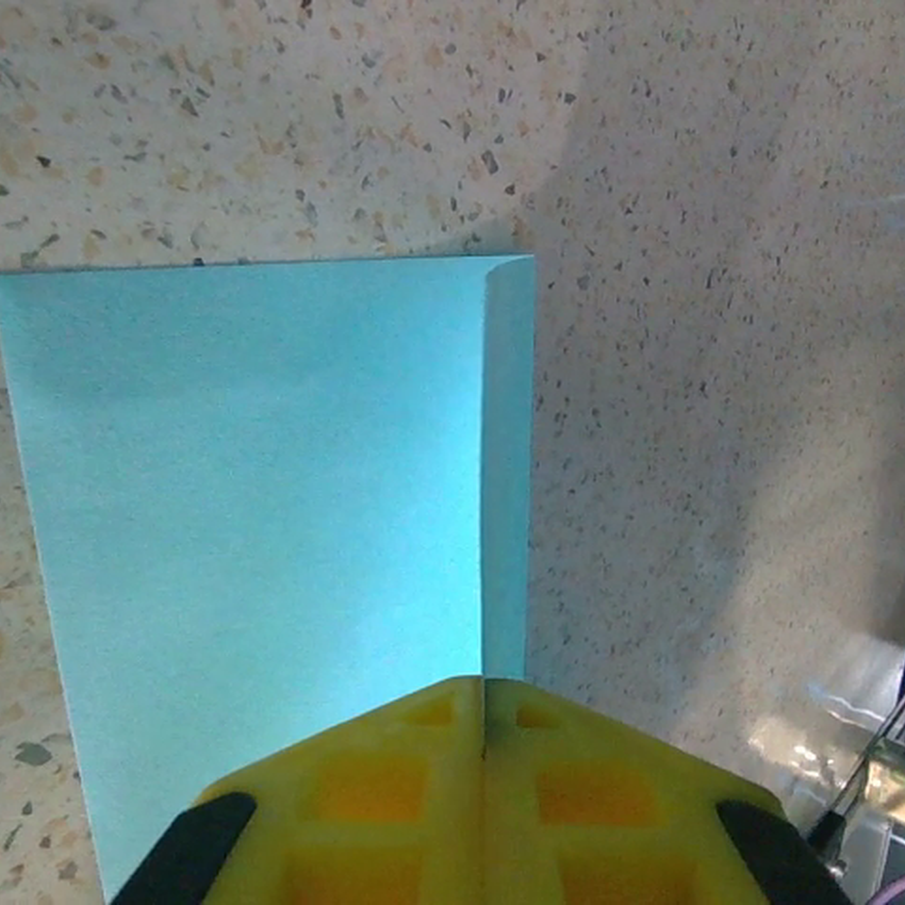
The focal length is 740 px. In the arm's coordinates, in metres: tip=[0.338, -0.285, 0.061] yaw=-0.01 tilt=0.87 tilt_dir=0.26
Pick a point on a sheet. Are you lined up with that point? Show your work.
Sheet: at (249, 530)
Spot straight below the gripper: (274, 604)
Offset right in the image ≈ -0.003 m
Offset up in the image ≈ 0.014 m
Image right, in the arm's axes = (cos(yaw), sin(yaw)) = (cos(-0.01), sin(-0.01)) = (1.000, -0.010)
Image up, in the arm's axes = (-sin(yaw), cos(yaw)) = (0.010, 1.000)
Move = offset right × image right + offset up × image up = -0.003 × (1.000, -0.010) + 0.014 × (0.010, 1.000) = (-0.003, 0.014) m
Target = tip + move = (0.338, -0.285) + (-0.003, 0.014) = (0.335, -0.271) m
Length of the move = √((-0.003)² + 0.014²) = 0.014 m
Lined up (within 0.02 m)? 0.014 < 0.02, so yes
